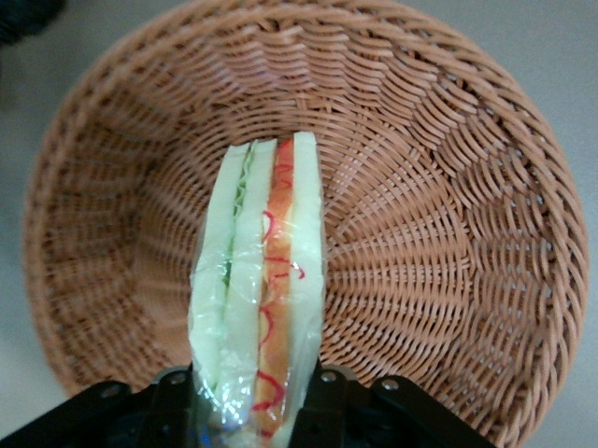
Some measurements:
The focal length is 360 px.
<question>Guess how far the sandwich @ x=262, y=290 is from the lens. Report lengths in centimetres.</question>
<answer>about 12 cm</answer>
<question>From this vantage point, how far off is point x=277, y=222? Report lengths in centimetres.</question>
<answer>about 13 cm</answer>
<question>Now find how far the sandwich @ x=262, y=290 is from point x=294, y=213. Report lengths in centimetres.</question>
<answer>about 3 cm</answer>
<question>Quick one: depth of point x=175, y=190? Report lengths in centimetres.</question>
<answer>about 22 cm</answer>
